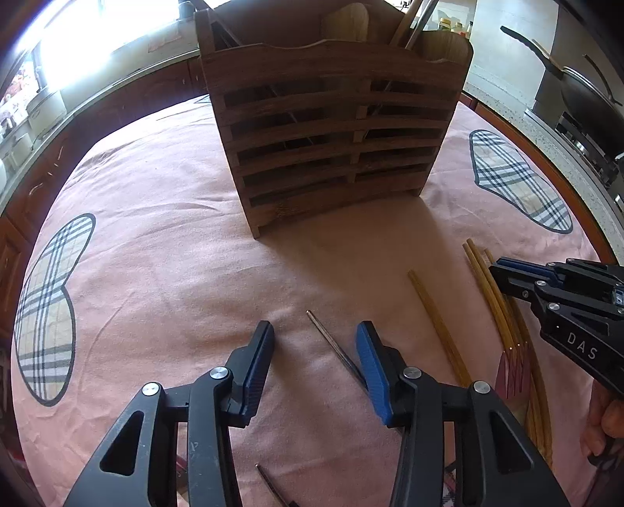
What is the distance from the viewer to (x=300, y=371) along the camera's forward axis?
0.13 meters

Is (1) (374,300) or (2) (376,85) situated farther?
(1) (374,300)

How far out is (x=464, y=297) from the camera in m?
0.15

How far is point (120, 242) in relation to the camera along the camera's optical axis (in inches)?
6.70

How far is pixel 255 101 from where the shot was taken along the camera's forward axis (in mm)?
92

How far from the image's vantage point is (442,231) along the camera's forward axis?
0.597ft

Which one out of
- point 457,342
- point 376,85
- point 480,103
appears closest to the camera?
point 376,85

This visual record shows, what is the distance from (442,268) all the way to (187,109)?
43.9cm

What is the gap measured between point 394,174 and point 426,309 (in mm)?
103

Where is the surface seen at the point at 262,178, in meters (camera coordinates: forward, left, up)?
(0.135, 0.030, 0.053)

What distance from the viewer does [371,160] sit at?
0.501ft

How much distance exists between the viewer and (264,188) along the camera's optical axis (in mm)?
141

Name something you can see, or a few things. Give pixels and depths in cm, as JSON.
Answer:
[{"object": "pink tablecloth", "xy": [156, 273], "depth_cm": 15.6}]

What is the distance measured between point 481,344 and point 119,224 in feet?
1.07

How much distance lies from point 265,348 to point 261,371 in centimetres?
1.4

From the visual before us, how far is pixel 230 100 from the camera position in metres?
0.09

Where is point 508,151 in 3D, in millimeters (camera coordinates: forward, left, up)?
(276, -327, 196)

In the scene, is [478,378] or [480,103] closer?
[478,378]
